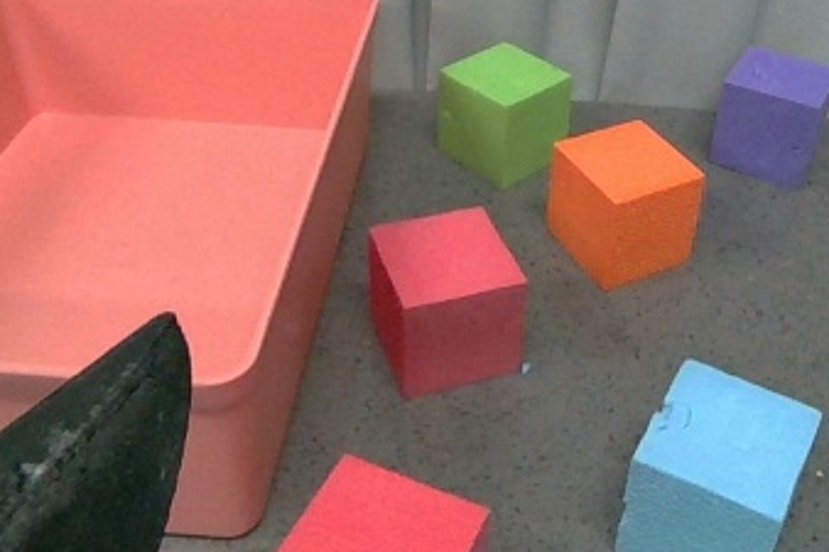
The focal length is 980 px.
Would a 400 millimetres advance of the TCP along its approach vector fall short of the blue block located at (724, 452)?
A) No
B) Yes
A
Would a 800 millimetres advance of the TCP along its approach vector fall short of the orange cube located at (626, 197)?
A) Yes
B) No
B
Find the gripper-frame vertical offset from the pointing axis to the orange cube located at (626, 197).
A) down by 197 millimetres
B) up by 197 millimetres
A
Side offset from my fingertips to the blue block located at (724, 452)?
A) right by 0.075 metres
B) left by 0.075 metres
A
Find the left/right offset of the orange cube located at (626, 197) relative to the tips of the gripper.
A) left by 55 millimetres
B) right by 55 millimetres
B
